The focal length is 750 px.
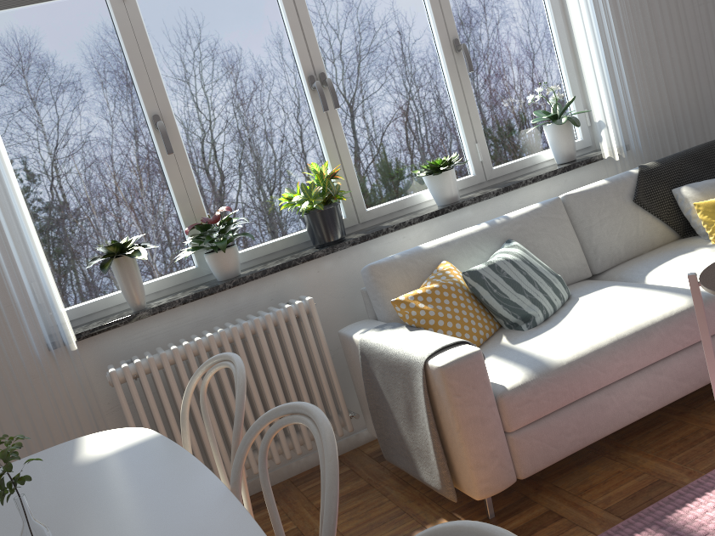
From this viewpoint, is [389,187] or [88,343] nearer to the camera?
[88,343]

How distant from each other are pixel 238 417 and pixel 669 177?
2.77 metres

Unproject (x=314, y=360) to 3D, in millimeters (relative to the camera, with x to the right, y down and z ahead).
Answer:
(-186, 399, 3241)

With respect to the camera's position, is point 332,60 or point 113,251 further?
point 332,60

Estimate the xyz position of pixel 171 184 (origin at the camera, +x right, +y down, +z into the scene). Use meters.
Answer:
(-0.83, -0.37, 3.38)

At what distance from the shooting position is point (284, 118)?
3600 mm

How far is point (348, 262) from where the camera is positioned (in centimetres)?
347

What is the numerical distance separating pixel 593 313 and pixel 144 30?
225 centimetres

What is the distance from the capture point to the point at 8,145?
3.17 metres

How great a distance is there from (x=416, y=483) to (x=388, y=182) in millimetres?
1540

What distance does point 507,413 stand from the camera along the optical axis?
2.49 meters

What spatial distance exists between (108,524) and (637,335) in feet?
6.35

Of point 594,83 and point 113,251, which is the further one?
point 594,83

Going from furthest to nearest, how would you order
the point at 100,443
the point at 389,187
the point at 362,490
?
the point at 389,187
the point at 362,490
the point at 100,443

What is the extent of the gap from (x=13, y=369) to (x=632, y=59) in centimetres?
330

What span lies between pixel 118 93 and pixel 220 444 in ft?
5.19

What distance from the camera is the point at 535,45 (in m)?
4.10

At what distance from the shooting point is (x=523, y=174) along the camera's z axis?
4067 millimetres

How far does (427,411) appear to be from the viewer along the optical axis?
8.20 feet

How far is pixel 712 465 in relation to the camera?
8.13 ft

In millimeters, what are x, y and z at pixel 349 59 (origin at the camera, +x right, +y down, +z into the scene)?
(-37, -1026, 3710)

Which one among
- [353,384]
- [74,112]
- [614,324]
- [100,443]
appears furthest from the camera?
[353,384]

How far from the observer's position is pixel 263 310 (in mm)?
3334
